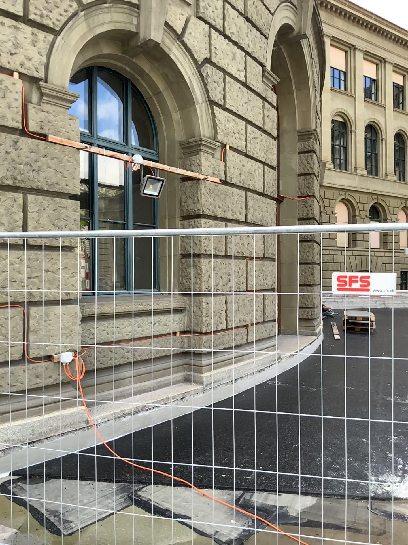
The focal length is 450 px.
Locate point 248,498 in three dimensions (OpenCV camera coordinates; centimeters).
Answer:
(32, 164, 326)

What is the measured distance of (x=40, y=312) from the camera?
13.3ft

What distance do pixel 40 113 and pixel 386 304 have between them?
11.5 feet

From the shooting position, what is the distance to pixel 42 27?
4199 mm

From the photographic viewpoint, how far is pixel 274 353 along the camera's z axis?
225cm

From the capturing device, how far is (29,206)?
4051 mm

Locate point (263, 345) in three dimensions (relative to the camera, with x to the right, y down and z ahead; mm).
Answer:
(300, 377, 2311)

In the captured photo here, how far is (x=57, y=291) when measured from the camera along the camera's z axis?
417 centimetres

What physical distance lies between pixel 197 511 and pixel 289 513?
648 millimetres

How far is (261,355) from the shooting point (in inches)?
88.7

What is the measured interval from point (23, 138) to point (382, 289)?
332 cm

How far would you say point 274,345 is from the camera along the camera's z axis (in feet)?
7.55

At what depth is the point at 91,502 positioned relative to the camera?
3357 mm

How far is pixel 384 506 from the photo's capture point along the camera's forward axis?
3.07 metres

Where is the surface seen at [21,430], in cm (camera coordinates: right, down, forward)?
(-160, 138, 394)
